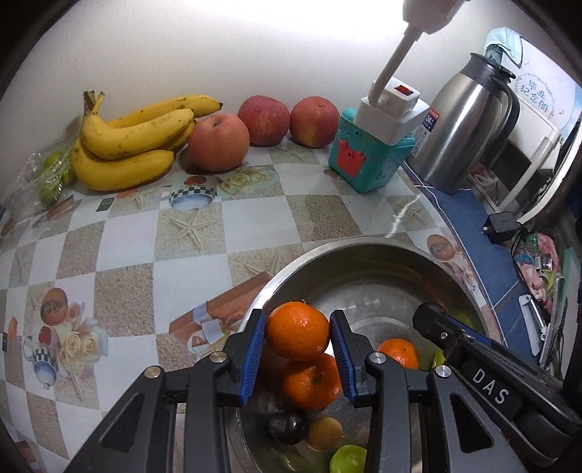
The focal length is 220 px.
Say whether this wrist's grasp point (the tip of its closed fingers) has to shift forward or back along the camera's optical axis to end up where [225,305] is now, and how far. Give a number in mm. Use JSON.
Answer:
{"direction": "forward", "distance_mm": 30}

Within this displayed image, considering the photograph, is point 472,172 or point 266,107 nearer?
point 266,107

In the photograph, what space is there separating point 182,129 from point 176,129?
1.1cm

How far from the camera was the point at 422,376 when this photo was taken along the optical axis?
66 millimetres

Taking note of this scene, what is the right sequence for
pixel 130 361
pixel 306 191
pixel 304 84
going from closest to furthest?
pixel 130 361 → pixel 306 191 → pixel 304 84

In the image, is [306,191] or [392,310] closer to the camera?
[392,310]

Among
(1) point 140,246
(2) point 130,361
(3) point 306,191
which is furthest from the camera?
(3) point 306,191

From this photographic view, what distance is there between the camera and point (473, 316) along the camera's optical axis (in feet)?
0.529

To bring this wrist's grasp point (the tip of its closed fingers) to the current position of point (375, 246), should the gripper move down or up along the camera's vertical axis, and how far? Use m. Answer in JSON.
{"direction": "up", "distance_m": 0.043}

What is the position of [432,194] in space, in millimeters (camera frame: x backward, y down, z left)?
(-305, -101, -225)

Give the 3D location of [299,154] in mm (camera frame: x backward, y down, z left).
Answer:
(-286, -140, -6)

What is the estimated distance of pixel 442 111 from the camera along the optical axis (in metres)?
0.246

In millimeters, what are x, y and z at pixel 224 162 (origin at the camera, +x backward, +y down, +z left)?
(-222, -102, 76)

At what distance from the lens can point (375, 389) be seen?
2.45 inches

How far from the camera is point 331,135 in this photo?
28.5 centimetres

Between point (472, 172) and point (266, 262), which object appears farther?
point (472, 172)

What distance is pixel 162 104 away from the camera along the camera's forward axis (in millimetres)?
198

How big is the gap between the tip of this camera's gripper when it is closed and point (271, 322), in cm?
2.4

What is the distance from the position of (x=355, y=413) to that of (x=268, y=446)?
0.069m

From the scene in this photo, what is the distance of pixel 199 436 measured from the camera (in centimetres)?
4.1

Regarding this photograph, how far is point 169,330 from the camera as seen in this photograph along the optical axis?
14.1 cm

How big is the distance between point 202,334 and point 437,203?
0.358 m

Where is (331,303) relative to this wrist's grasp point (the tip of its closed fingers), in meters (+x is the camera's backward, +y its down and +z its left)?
(-0.045, 0.004, -0.030)

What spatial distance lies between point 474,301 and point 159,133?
0.376 metres

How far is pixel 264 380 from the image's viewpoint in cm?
13.2

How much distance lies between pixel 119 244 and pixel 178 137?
0.147 m

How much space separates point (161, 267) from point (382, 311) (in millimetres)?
194
